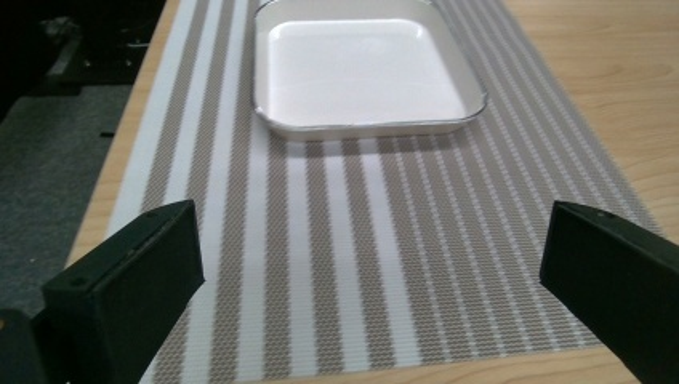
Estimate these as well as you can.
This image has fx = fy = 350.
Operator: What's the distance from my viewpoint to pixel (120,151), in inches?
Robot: Its depth is about 8.2 inches.
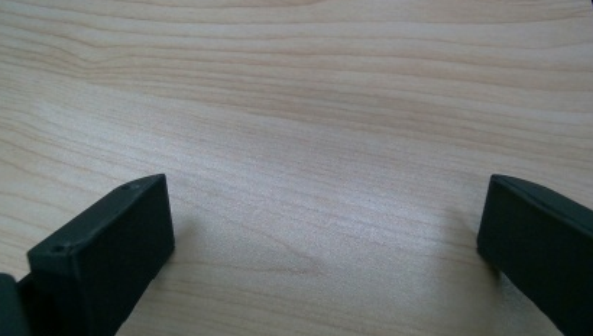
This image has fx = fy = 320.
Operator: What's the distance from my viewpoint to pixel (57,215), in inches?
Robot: Its depth is about 4.1 inches.
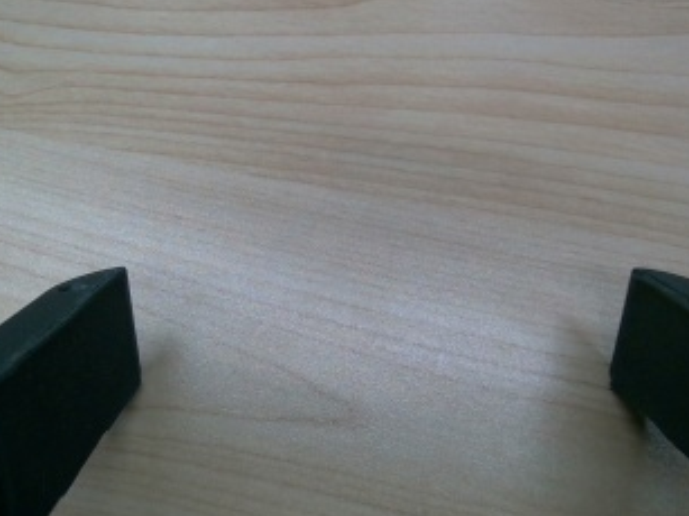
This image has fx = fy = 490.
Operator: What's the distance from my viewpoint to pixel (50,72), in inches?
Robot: Its depth is about 5.2 inches.
